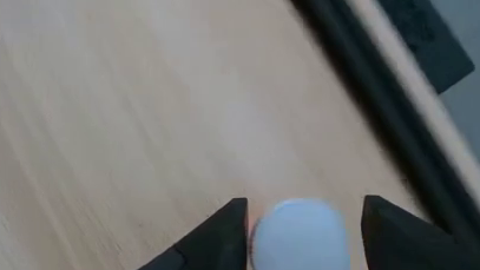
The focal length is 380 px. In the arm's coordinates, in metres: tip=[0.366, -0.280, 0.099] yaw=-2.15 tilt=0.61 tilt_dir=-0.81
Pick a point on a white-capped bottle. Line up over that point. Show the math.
White-capped bottle: at (298, 251)
Going straight down, the gripper lands at: (304, 213)
Error right in the image ≈ -0.005 m
Error up in the image ≈ -0.009 m
Image right, in the arm's axes = (cos(yaw), sin(yaw)) = (cos(-2.15), sin(-2.15)) = (-0.547, -0.837)
Image up, in the arm's axes = (-sin(yaw), cos(yaw)) = (0.837, -0.547)
Move = error right * image right + error up * image up = -0.005 * (-0.547, -0.837) + (-0.009) * (0.837, -0.547) = (-0.005, 0.009) m
Goal = tip + move = (0.366, -0.280) + (-0.005, 0.009) = (0.361, -0.271) m
Length of the move = sqrt((-0.005)^2 + 0.009^2) = 0.010 m
Already lined up (within 0.02 m)? 0.010 < 0.02, so yes
